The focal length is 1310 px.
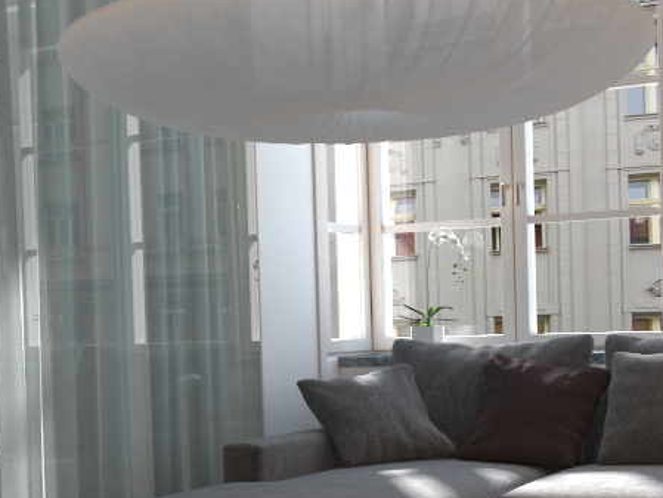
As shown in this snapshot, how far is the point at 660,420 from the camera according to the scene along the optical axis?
4.38 metres

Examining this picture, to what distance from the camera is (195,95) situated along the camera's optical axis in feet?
9.86

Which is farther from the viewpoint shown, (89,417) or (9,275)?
(89,417)

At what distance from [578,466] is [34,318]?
1959 millimetres

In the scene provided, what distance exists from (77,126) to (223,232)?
869mm

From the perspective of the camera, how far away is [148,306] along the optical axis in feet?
14.6

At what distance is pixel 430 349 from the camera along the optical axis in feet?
16.8

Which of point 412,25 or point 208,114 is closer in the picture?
point 412,25

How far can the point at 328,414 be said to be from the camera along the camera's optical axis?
15.5 ft

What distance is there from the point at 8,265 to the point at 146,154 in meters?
0.80

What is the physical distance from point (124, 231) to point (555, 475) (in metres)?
1.64

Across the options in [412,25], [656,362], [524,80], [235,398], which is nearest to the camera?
[412,25]

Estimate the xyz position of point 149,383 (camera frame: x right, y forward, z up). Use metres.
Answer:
(-0.62, 4.41, -0.46)

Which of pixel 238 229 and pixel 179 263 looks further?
pixel 238 229

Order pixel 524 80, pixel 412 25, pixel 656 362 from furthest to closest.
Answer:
1. pixel 656 362
2. pixel 524 80
3. pixel 412 25

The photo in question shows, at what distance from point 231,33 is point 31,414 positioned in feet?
5.40

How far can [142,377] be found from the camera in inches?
173

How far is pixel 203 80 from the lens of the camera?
2.91 metres

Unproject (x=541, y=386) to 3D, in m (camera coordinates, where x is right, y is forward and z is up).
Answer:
(0.76, 4.67, -0.49)

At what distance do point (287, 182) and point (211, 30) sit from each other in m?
2.59

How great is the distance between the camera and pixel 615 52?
3.01 m

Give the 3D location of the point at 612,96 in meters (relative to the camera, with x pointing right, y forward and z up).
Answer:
(13.29, 62.71, 7.14)

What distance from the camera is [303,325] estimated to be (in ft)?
17.6
